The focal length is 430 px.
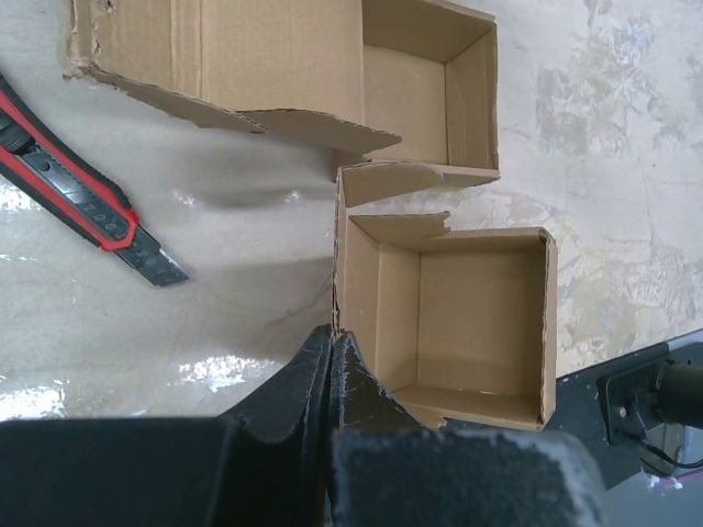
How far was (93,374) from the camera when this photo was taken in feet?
0.783

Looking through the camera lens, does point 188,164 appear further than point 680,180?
No

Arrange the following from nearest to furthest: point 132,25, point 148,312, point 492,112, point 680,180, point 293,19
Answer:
point 132,25
point 293,19
point 148,312
point 492,112
point 680,180

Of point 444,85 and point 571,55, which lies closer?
point 444,85

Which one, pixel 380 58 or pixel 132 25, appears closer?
pixel 132 25

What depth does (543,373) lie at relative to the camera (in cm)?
22.5

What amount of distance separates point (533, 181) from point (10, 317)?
400 mm

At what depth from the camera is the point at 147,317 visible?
0.251 meters

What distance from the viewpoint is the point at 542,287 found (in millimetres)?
244

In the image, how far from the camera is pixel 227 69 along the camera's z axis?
7.25 inches

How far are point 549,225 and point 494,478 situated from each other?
1.362ft

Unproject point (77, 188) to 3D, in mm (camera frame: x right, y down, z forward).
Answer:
(-150, -42, 225)

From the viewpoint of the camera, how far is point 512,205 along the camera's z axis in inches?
15.11

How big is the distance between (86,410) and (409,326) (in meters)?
0.199

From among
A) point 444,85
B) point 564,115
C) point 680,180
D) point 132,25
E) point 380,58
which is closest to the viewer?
point 132,25

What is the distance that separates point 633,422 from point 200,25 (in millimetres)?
506

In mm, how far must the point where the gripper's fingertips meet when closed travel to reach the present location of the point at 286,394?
61

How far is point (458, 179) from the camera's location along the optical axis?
0.290m

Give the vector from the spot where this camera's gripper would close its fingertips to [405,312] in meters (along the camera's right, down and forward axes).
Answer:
(0.040, 0.006, 0.142)

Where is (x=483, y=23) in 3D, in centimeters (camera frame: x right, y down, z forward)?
(8.6, -16.7, 29.1)

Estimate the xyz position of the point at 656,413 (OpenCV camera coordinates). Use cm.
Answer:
(31.7, 15.6, 45.0)

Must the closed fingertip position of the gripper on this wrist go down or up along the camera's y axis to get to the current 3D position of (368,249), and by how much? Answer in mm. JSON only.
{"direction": "up", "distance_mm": 35}

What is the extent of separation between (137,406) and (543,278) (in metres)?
0.246

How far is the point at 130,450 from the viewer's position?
0.105 ft

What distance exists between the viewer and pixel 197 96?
0.572 feet

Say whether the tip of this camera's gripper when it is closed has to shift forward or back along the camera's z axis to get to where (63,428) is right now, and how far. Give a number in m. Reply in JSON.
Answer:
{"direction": "back", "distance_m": 0.115}

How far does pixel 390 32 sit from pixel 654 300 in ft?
1.362
